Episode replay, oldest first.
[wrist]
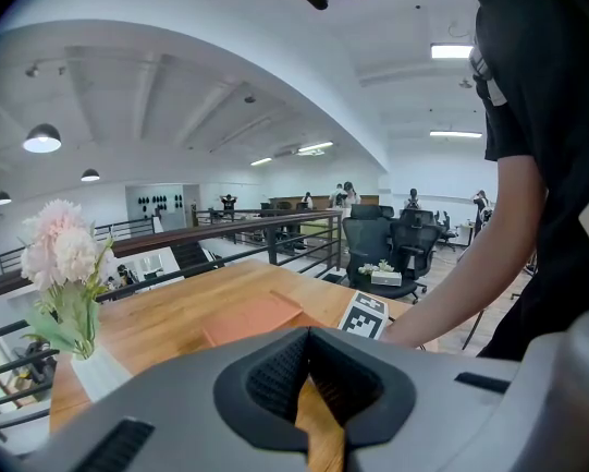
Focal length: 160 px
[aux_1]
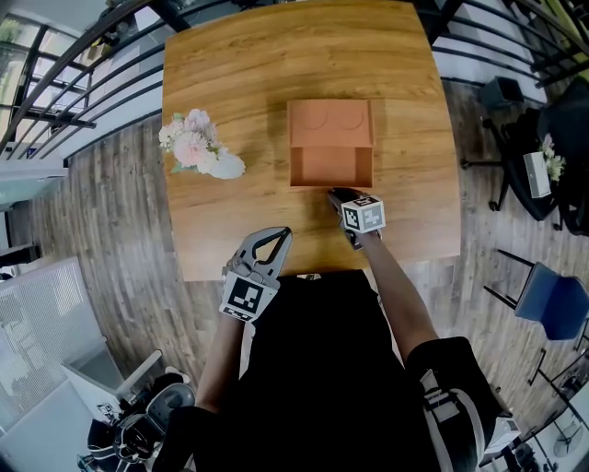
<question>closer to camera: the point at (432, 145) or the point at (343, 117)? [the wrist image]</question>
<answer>The point at (343, 117).</answer>
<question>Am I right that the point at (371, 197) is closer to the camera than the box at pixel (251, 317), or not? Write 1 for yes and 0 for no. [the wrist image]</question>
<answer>0</answer>
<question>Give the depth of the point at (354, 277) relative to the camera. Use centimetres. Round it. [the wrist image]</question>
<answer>161 cm.</answer>
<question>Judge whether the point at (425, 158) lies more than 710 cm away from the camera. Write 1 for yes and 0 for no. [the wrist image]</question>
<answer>0</answer>
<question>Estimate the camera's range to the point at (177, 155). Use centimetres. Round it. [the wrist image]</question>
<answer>496 cm.</answer>
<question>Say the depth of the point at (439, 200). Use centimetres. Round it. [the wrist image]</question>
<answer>416 cm.</answer>
